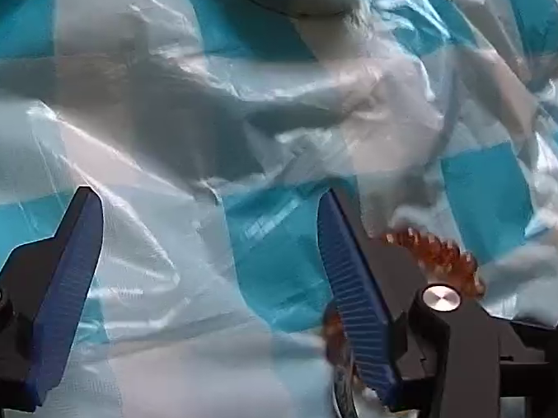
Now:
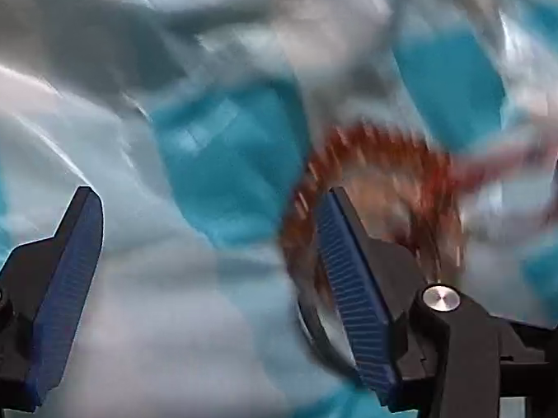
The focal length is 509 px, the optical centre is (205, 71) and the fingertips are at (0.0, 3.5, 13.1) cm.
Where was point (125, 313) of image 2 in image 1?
[192, 384]
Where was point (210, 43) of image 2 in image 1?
[284, 136]
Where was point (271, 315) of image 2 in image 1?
[311, 394]
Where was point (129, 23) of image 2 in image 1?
[215, 110]
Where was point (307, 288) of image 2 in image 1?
[344, 374]
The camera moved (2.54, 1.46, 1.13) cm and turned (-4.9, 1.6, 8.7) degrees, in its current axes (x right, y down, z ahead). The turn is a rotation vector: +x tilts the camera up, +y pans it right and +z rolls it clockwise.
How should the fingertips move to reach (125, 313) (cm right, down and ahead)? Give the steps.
Same point in image 1: (192, 384)
Lens distortion: too large to triangulate
Depth by eye ~ 11.9 cm
Right of the camera ~ -2.1 cm
Down from the camera ~ 6.2 cm
From the fingertips = (right, down, depth) - fingertips = (-2.1, 6.2, 11.9) - (0.0, 3.5, 13.1) = (-2.1, 2.7, -1.2) cm
Between the fingers? no
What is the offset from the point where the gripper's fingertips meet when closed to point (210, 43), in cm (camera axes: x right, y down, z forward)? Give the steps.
Same point in image 1: (284, 136)
Lens distortion: small
With the camera's turn undone = (284, 136) rotated by (4.9, -1.6, -8.7) degrees = (275, 81)
Shift in x = 275 - 210 = 65 px
Pixels from centre = 275 - 205 = 70 px
Depth = (focal length * move right - pixels from centre * move ahead) / shift = (509 * 2.54 - 70 * 1.13) / 65 = (1292.86 - 79.1) / 65 = 1213.76 / 65 = 18.7 cm
Right of the camera = (x - centre x) * depth / focal length = (210 - 205) * 18.7 / 509 = 0.2 cm
Down from the camera = (y - centre y) * depth / focal length = (43 - 71) * 18.7 / 509 = -1.0 cm
From the fingertips = (right, down, depth) - fingertips = (0.2, -1.0, 18.7) - (0.0, 3.5, 13.1) = (0.2, -4.5, 5.6) cm
Between the fingers? no
